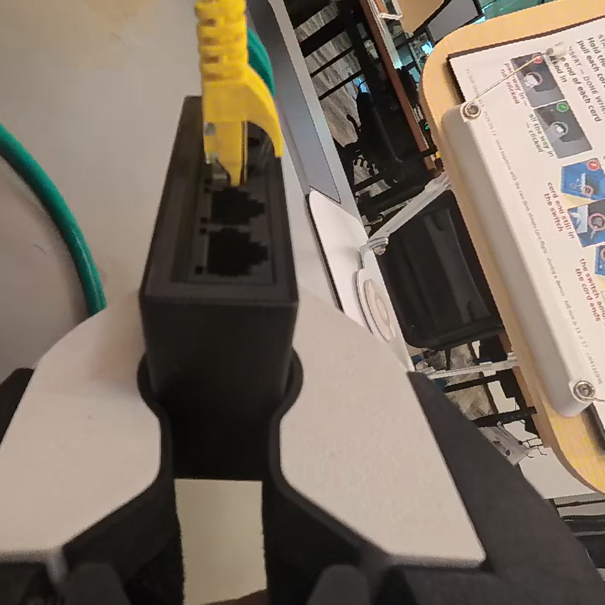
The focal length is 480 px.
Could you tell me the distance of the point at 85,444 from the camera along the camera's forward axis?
0.071 metres

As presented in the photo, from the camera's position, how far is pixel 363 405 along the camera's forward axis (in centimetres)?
8.8

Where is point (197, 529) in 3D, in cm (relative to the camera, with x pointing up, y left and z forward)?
(-8.3, 4.0, 16.5)

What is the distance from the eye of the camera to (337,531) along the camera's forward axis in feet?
0.216

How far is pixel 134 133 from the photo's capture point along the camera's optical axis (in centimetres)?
21.9

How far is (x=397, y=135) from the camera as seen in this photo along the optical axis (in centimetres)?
236.3

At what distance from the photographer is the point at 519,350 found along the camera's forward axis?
13.49 inches

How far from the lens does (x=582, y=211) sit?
0.354 m

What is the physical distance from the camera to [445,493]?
0.074m

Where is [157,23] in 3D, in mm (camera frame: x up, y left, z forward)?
(168, 91, 284)

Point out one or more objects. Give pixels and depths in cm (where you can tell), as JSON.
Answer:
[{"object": "yellow cord", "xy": [223, 44]}, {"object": "black switch", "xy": [220, 308], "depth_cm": 7.1}]
